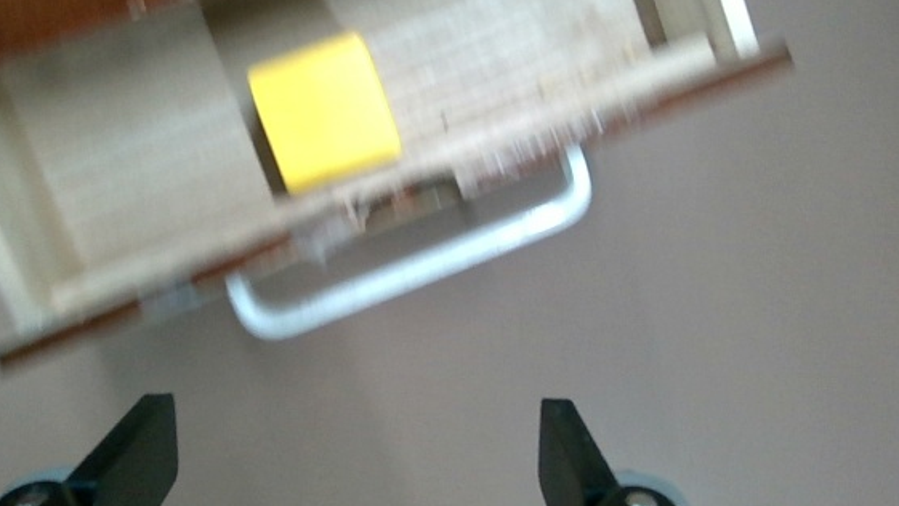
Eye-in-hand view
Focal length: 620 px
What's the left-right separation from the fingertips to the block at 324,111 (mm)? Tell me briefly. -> Roughly 21 mm left for the block at 324,111.
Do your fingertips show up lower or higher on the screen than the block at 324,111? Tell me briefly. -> The fingertips are lower in the image.
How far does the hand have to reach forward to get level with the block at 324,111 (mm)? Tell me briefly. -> The block at 324,111: 100 mm.
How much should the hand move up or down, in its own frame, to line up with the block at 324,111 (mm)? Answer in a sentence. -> Jog 80 mm up.
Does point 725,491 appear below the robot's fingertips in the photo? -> Yes.
